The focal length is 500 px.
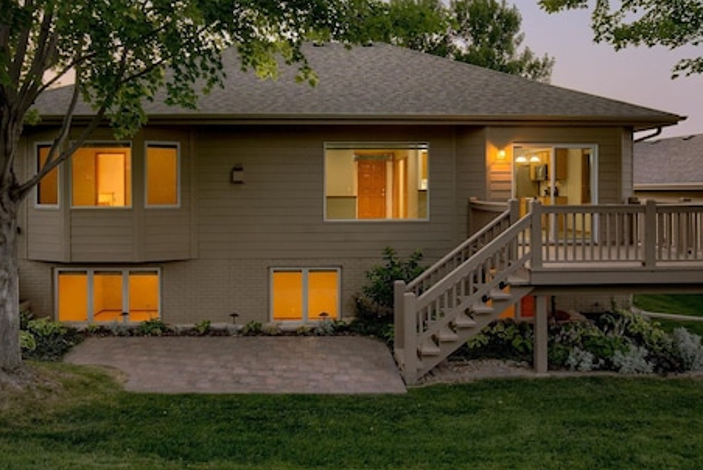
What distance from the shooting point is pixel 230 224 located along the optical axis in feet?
32.3

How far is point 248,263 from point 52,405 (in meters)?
4.58

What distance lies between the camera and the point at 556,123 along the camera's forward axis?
31.4 feet

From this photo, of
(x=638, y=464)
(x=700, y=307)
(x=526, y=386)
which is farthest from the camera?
(x=700, y=307)

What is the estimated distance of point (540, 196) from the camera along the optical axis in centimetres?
1026

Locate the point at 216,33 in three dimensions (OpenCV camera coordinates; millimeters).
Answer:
(-1690, -2526, 6007)

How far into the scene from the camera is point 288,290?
10.2 meters

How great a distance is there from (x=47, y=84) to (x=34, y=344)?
4.51 m

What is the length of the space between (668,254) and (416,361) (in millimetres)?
4166

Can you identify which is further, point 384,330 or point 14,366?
point 384,330

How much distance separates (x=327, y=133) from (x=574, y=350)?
5.73m

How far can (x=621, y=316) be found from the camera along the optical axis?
1003cm

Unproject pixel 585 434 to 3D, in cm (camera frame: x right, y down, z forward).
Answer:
(257, 219, 584)

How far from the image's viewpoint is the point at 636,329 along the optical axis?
924cm

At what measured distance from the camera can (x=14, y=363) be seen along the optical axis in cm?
607

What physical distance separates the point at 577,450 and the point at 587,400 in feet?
4.90

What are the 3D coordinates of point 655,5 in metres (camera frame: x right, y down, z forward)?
(6.92, -5.27, 11.58)

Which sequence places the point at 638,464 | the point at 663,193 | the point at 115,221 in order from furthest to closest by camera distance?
the point at 663,193 → the point at 115,221 → the point at 638,464

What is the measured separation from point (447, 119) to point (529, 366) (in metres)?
4.46

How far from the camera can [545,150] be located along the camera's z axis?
1013 centimetres

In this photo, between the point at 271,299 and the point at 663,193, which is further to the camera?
the point at 663,193

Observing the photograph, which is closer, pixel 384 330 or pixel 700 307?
pixel 384 330

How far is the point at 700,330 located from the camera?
34.4 ft
